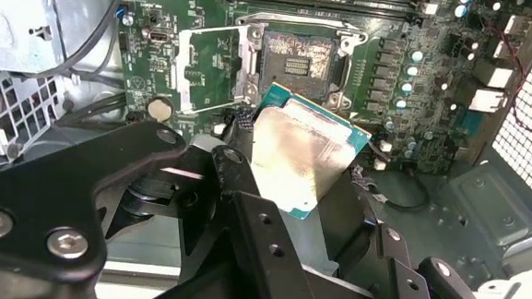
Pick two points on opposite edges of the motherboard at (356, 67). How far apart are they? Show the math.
Physical size ≈ 30.4 cm
Endpoints: (124, 67), (514, 67)
Apparent size = 514 − 124 = 390 px
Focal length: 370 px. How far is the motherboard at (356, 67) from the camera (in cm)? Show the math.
Depth = focal length × physical size ÷ apparent size = 370 × 30.4 ÷ 390 = 28.8 cm
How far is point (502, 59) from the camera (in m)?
0.275
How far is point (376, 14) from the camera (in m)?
0.272
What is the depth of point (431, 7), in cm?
25.3
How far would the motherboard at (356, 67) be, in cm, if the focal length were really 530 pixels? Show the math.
Depth = focal length × physical size ÷ apparent size = 530 × 30.4 ÷ 390 = 41.3 cm
